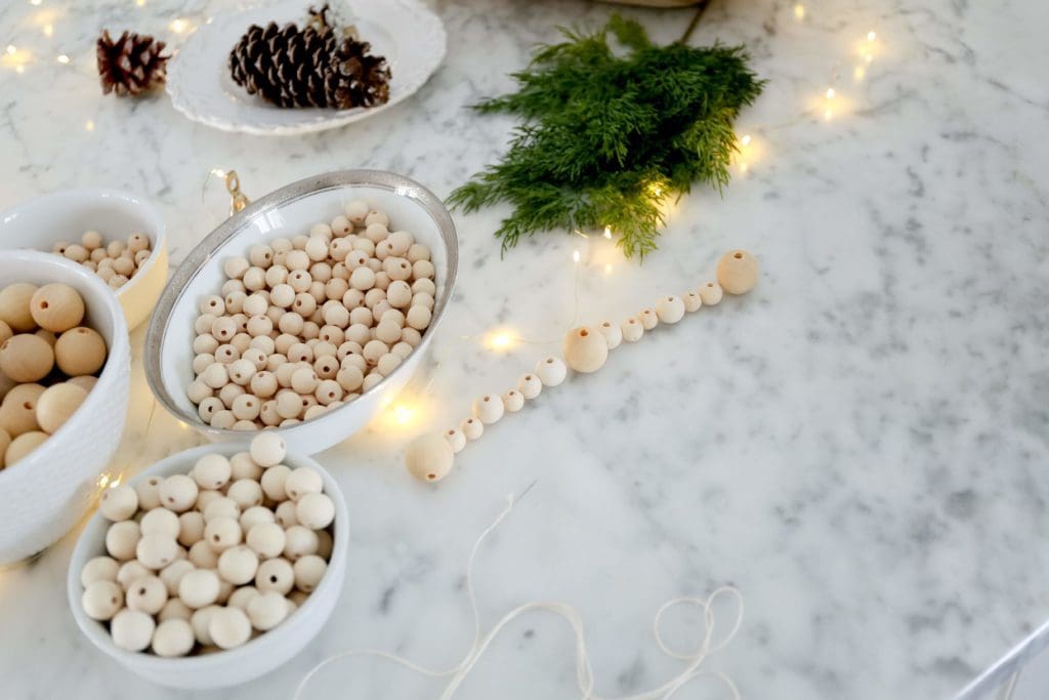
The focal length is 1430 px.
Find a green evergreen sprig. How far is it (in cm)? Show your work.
Location: (613, 134)
Edges: (455, 207), (748, 69)
Size in pixels = √((748 − 455)² + (207 − 69)²) = 324 px
True size ≈ 18.4 cm
Depth = focal length × true size / size in pixels = 1430 × 18.4 / 324 = 81.2 cm
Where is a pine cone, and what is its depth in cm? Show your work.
Location: (307, 69)
Edges: (229, 53), (389, 79)
Size in pixels = √((389 − 229)² + (79 − 53)²) = 162 px
True size ≈ 9.5 cm
Depth = focal length × true size / size in pixels = 1430 × 9.5 / 162 = 83.9 cm
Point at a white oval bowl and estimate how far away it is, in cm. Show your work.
Location: (292, 222)
Edges: (154, 390), (434, 195)
Size in pixels = √((434 − 154)² + (390 − 195)²) = 341 px
True size ≈ 17.6 cm
Depth = focal length × true size / size in pixels = 1430 × 17.6 / 341 = 73.8 cm
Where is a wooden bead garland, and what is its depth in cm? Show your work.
Location: (578, 358)
Edges: (405, 465), (751, 257)
Size in pixels = √((751 − 405)² + (465 − 257)²) = 404 px
True size ≈ 20.2 cm
Depth = focal length × true size / size in pixels = 1430 × 20.2 / 404 = 71.5 cm
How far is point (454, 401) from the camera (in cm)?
72.3
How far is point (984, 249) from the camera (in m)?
0.761
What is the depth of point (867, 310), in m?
0.741
